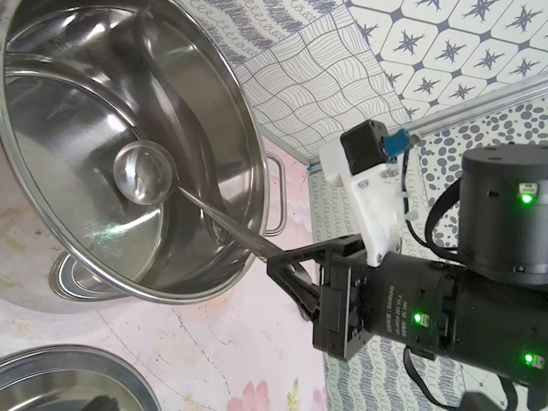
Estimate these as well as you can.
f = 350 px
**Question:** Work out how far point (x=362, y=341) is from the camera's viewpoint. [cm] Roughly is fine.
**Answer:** Roughly 24 cm.

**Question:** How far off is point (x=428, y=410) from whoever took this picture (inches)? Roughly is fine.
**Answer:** Roughly 27 in.

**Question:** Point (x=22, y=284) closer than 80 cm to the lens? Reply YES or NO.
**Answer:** YES.

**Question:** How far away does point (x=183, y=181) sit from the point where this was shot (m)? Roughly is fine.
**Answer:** Roughly 0.48 m.

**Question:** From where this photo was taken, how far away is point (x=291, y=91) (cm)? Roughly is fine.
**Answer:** Roughly 70 cm.

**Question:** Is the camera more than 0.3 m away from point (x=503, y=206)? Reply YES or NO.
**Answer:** NO.

